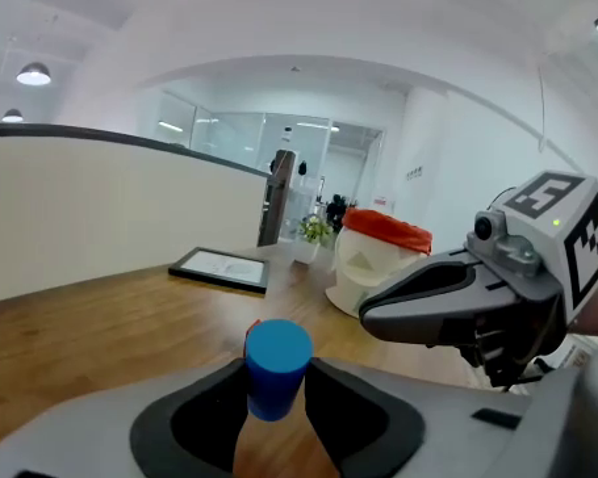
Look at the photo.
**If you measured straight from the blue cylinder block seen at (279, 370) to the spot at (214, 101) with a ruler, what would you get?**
around 473 centimetres

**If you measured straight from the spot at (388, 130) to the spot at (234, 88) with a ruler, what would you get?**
around 292 centimetres

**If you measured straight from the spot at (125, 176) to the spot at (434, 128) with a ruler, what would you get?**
around 224 centimetres

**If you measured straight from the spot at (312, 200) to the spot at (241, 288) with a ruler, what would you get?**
around 339 centimetres

